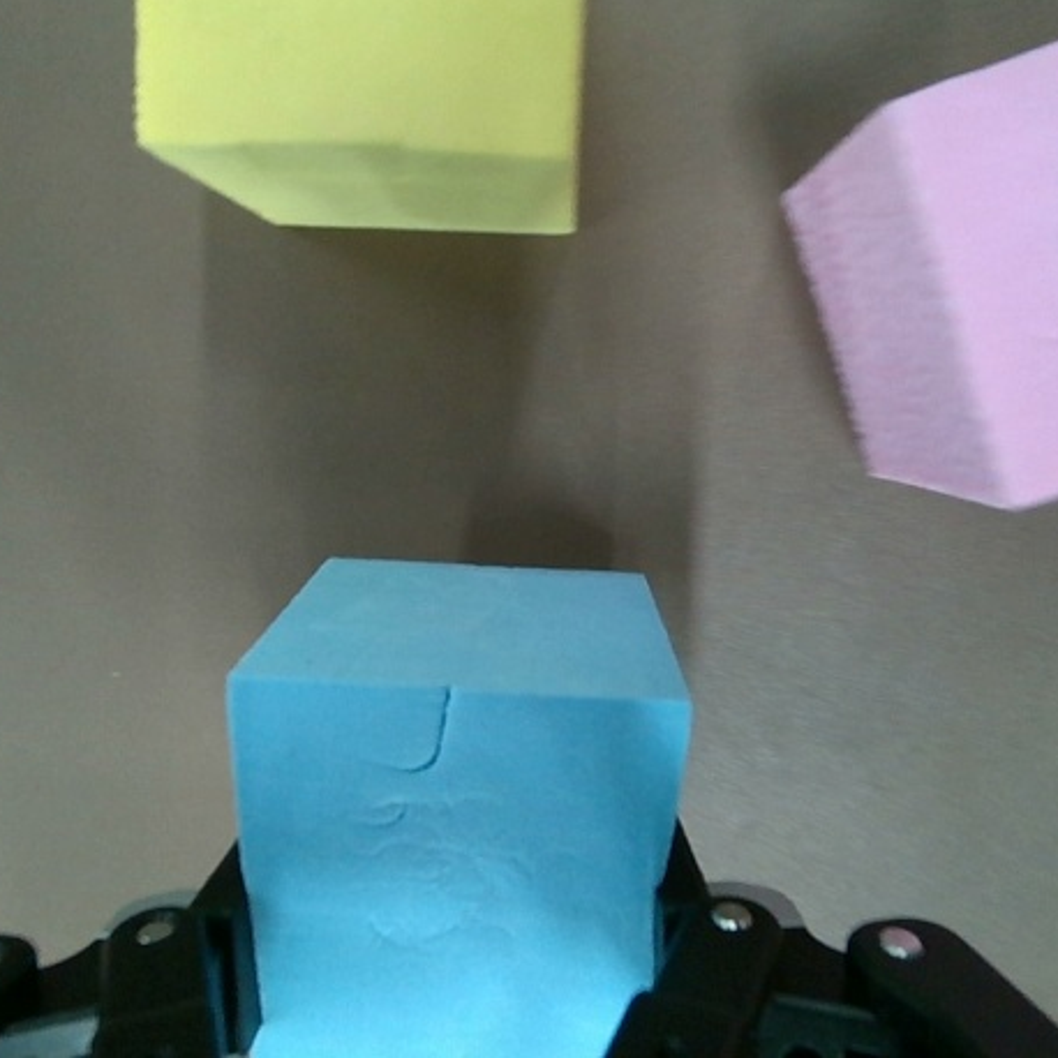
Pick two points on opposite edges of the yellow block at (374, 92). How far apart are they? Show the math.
True size ≈ 6.2 cm
Endpoints: (135, 92), (580, 92)
Size in the image = 580 - 135 = 445 px
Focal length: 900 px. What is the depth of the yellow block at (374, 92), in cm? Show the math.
Distance = focal length * true size / size in the image = 900 * 6.2 / 445 = 12.5 cm
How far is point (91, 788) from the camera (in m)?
0.20
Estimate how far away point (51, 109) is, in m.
0.18
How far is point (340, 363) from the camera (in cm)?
18.5
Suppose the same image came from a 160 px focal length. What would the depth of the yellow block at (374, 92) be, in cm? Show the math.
Distance = focal length * true size / size in the image = 160 * 6.2 / 445 = 2.2 cm
